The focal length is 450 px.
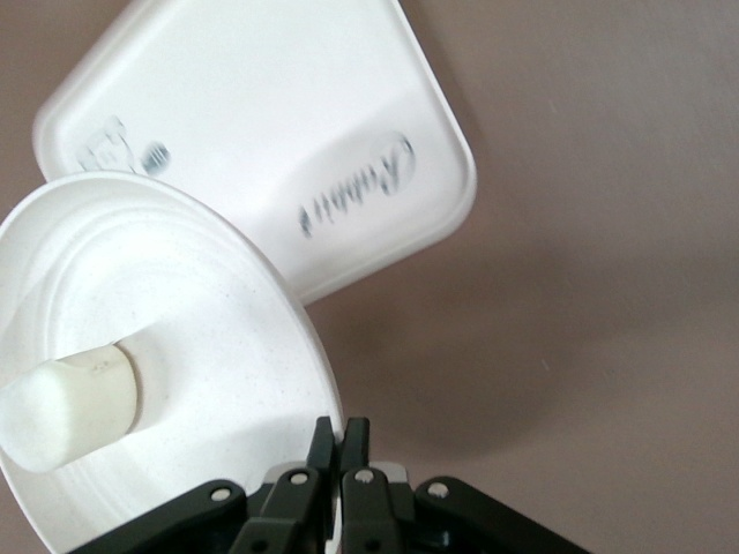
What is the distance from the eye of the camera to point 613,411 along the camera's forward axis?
0.772ft

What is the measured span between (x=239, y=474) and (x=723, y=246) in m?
0.233

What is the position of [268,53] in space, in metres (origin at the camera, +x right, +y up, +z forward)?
(-0.062, 0.135, 0.266)

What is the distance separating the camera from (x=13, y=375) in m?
0.198

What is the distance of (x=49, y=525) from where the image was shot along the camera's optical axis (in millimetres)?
193

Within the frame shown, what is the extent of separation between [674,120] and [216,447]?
24.3 cm

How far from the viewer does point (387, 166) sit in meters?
0.253

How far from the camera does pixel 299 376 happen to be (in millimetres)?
163

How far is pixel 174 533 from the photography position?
0.095m

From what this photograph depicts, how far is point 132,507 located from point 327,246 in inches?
6.55

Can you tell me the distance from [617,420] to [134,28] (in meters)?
0.385

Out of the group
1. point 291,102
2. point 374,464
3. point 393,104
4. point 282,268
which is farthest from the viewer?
point 282,268

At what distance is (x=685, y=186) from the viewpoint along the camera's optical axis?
0.658ft

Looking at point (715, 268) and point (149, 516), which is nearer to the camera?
point (149, 516)

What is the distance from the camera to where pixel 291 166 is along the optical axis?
0.276 metres

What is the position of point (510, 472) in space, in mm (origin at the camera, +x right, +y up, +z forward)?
(82, -116, 265)

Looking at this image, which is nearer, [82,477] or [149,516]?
[149,516]

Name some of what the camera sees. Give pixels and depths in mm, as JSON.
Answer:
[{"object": "bun", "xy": [69, 396], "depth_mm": 168}, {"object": "plate", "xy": [209, 347], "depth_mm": 175}]
